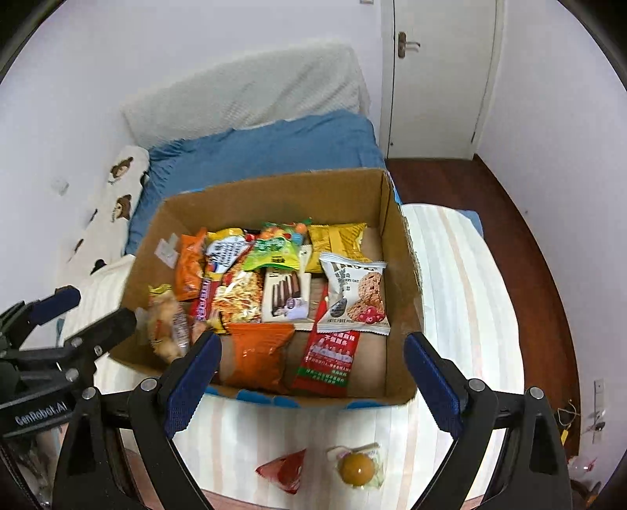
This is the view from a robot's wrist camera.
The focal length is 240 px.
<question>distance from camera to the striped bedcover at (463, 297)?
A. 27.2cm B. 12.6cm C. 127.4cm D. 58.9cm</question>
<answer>A</answer>
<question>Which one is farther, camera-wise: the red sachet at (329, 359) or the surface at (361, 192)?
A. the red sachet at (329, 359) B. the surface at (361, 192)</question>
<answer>B</answer>
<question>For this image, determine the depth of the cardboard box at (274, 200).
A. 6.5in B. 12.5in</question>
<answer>B</answer>
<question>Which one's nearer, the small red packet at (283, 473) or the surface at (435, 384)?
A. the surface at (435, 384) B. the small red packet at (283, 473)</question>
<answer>A</answer>
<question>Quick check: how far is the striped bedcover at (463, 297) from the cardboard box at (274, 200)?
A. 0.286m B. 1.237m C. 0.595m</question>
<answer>A</answer>
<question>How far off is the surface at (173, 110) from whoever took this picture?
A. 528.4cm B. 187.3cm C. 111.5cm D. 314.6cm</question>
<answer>C</answer>
